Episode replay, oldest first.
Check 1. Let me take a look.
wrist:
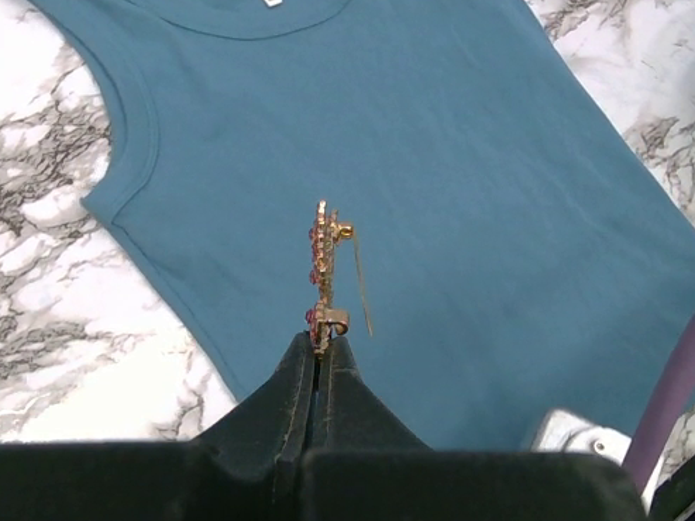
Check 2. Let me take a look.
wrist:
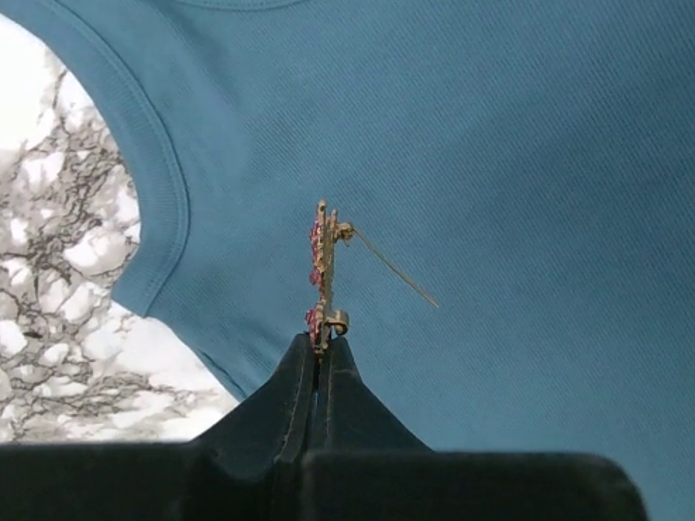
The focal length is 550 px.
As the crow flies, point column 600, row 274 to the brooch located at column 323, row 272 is 14 centimeters.
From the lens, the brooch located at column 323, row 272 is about 12 centimeters away.
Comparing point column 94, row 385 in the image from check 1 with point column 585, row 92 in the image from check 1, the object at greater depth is point column 585, row 92 in the image from check 1.
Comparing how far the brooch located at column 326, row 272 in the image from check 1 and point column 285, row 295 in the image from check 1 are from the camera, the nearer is the brooch located at column 326, row 272 in the image from check 1.
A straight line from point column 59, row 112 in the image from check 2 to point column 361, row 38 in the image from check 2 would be 15 centimeters long.
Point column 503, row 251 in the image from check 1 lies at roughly 38 centimeters from the camera.
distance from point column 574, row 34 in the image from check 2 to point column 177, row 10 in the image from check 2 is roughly 16 centimeters
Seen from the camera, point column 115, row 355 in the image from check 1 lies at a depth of 32 centimeters.
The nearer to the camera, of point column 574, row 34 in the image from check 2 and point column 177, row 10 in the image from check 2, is point column 574, row 34 in the image from check 2.
